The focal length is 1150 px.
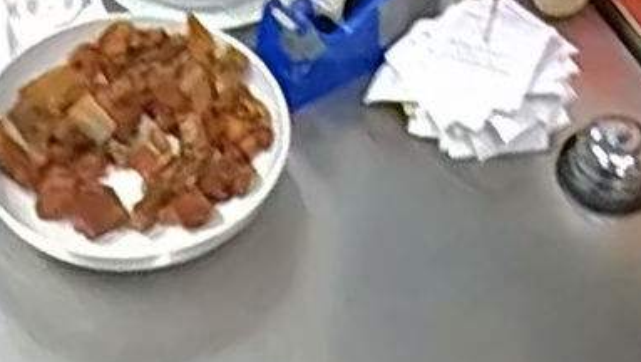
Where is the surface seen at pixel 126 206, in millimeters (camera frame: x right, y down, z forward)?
(-141, 19, 834)

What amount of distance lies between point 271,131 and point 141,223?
0.118 metres

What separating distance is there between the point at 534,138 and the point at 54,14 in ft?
1.353

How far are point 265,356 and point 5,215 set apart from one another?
0.211m

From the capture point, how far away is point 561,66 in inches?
35.41

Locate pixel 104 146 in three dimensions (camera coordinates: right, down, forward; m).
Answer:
(-0.162, -0.026, 0.861)

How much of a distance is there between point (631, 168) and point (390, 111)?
19.0cm

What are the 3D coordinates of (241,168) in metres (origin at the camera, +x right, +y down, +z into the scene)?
(-0.058, -0.009, 0.850)

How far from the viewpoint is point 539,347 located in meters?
0.804

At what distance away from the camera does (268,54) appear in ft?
2.942

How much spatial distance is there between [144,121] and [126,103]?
2.1cm

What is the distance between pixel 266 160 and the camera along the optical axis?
0.848 meters

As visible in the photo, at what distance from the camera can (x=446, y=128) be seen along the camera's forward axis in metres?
0.886

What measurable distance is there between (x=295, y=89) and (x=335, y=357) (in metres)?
0.227

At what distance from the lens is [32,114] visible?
844mm

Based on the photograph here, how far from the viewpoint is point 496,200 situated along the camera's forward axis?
88.1 cm

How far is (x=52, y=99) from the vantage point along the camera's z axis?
882 mm

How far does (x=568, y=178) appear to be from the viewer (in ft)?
2.906
